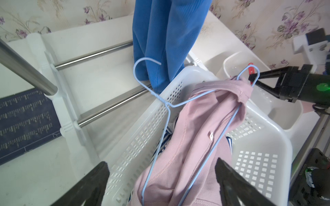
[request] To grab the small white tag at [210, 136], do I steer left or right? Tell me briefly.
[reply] Right, no doubt.
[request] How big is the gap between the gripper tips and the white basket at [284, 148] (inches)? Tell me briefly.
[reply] Something like 10.8 in.
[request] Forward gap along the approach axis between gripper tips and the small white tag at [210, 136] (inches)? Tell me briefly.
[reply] About 4.2 in along the axis.
